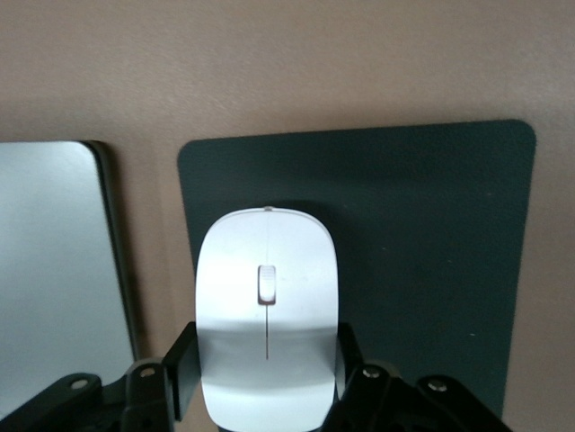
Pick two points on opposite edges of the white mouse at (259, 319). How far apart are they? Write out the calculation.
Real size ≈ 5.6 cm
Edge pixels: (196, 319), (337, 319)
Size in pixels = 337 − 196 = 141 px
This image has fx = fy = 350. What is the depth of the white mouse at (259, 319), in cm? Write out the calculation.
Distance from the camera = focal length × real size / size in pixels = 350 × 5.6 / 141 = 13.9 cm
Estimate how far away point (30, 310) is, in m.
0.19
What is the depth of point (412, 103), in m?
0.15
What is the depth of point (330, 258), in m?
0.14
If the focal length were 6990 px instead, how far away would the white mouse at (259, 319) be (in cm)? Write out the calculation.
Distance from the camera = focal length × real size / size in pixels = 6990 × 5.6 / 141 = 277.6 cm
